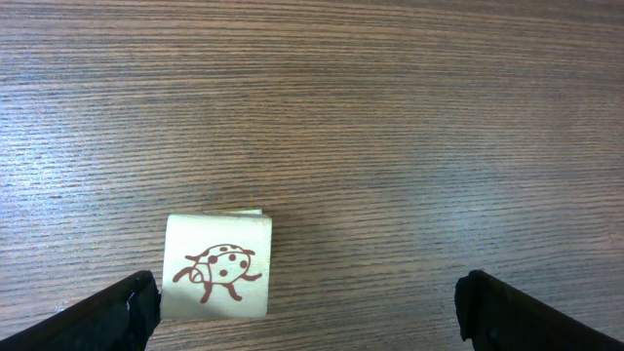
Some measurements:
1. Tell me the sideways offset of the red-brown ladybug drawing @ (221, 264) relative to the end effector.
0.026 metres left
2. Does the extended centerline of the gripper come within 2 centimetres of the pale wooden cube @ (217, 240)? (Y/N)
N
